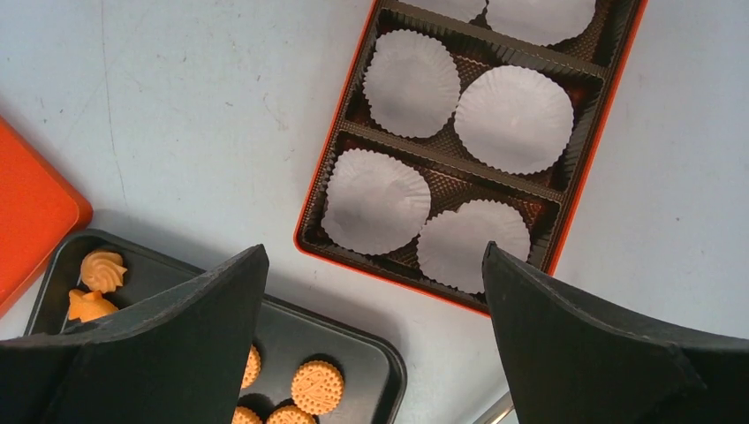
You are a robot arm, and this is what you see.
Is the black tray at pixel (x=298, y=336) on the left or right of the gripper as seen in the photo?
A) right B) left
B
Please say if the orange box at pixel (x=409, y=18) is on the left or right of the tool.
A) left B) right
B
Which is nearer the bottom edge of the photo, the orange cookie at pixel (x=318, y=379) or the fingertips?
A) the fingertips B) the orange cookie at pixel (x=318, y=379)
B
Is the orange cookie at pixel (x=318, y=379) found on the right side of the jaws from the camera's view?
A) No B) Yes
A
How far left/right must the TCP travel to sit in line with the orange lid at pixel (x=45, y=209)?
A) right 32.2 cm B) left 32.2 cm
B
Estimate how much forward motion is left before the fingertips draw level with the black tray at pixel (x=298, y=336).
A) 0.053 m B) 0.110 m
A
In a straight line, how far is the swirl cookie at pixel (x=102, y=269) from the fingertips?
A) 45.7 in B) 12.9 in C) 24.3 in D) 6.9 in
B
